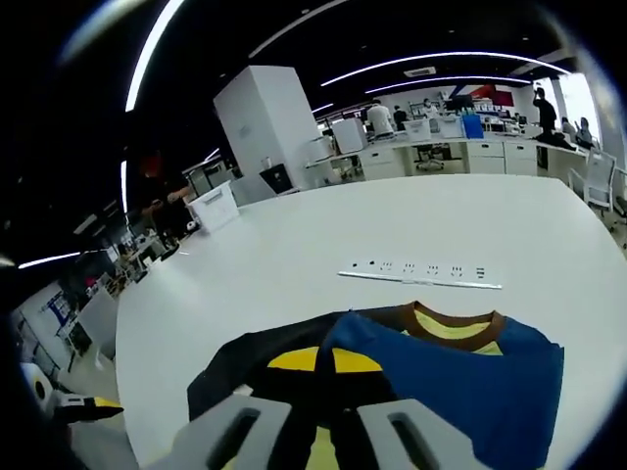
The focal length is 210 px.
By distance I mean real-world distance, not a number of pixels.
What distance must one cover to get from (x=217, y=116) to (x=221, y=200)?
8.463 ft

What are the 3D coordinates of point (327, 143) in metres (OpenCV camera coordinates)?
(0.071, -1.271, 2.182)

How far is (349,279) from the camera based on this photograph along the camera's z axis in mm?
363

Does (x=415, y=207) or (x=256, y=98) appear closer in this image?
(x=415, y=207)

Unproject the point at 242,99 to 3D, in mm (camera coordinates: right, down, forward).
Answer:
(-1067, -2058, 2068)

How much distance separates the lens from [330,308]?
316 mm

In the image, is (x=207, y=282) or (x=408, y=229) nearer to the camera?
(x=408, y=229)

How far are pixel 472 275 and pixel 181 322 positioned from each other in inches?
24.46

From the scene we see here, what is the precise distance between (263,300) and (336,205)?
0.458 m

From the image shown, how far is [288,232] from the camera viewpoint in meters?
0.657

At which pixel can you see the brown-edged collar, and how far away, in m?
(451, 323), 0.208 m

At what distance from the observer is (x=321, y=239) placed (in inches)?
20.87

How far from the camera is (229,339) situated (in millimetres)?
321

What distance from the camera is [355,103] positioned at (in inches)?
194.60

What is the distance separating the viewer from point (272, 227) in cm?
75.5

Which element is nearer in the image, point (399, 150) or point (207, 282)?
point (207, 282)

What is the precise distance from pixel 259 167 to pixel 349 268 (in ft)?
8.909

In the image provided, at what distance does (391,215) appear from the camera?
51.5cm

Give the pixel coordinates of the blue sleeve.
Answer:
(460, 376)

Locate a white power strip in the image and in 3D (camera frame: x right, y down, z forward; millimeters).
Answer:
(419, 274), at (160, 38, 309)
